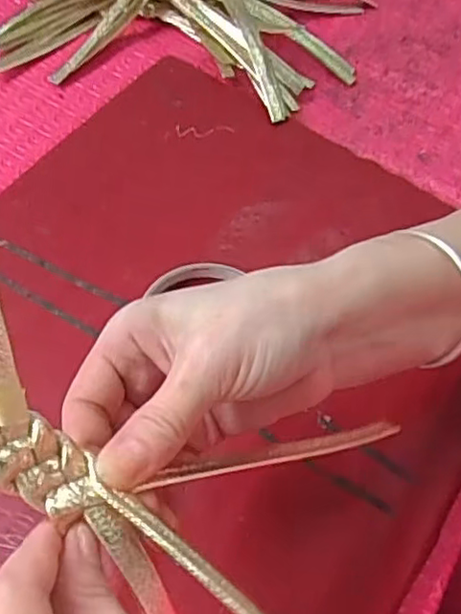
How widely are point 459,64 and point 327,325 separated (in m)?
0.40

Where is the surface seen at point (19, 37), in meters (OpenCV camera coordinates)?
(-0.160, -0.203, 0.489)

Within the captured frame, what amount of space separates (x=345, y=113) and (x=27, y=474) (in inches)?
15.29

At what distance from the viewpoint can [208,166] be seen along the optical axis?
416 mm

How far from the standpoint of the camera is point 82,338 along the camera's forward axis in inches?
13.49

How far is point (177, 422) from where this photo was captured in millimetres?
199

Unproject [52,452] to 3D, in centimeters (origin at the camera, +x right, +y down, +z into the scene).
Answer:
(-5.3, 4.4, 18.6)

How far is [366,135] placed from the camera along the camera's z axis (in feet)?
1.57

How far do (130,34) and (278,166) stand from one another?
194 millimetres

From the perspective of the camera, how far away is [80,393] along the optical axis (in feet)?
0.69

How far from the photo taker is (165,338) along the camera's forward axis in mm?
219

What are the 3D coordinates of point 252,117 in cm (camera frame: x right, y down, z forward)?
(1.4, -12.9, 45.1)

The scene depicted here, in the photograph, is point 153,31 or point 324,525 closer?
point 324,525

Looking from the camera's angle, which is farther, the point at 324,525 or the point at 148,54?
the point at 148,54

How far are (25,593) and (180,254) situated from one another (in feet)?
0.82

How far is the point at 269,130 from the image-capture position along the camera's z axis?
0.44 m

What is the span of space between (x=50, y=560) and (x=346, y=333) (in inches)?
4.86

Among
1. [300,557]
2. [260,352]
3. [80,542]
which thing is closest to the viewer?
[80,542]

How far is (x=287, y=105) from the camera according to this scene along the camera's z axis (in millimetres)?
476

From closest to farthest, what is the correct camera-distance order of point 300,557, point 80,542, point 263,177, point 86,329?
point 80,542 → point 300,557 → point 86,329 → point 263,177

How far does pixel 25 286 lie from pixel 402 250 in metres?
0.21

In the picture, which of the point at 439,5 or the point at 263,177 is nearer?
the point at 263,177

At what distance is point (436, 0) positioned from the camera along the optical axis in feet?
1.89
